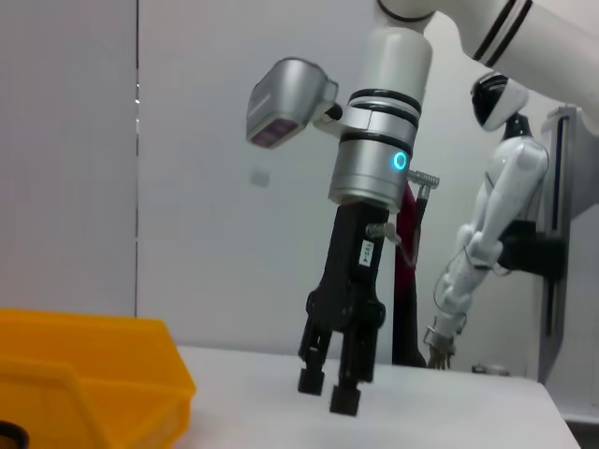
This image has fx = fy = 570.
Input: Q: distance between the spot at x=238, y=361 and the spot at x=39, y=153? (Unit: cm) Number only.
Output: 44.2
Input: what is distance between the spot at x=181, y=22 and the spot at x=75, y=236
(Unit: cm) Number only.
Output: 36.6
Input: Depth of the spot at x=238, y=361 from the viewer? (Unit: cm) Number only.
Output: 80.8
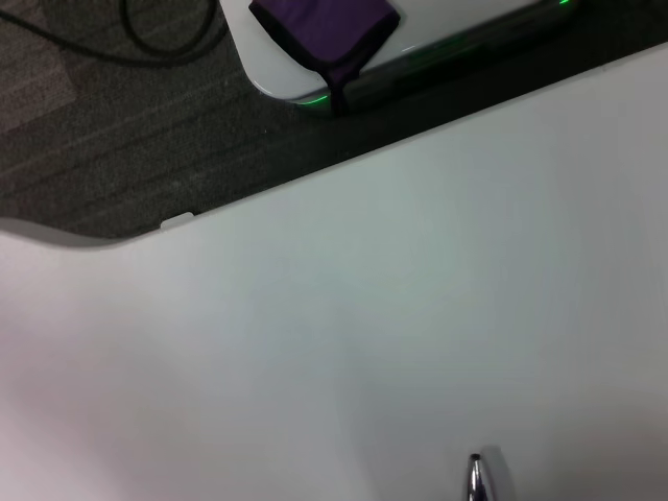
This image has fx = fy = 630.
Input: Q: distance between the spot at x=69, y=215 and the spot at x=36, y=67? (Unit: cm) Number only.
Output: 24.8
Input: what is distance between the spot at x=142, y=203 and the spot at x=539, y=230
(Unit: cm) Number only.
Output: 95.5
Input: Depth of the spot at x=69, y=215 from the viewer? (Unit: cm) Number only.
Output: 107.6
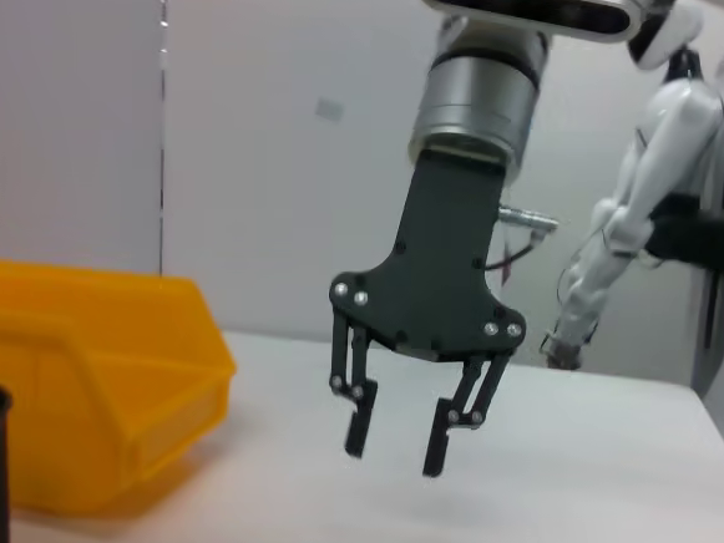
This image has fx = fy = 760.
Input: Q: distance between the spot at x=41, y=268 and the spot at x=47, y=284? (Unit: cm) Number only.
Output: 1.9
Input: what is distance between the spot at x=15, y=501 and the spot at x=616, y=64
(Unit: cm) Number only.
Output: 215.0
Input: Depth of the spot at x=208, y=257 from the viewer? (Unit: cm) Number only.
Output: 89.6
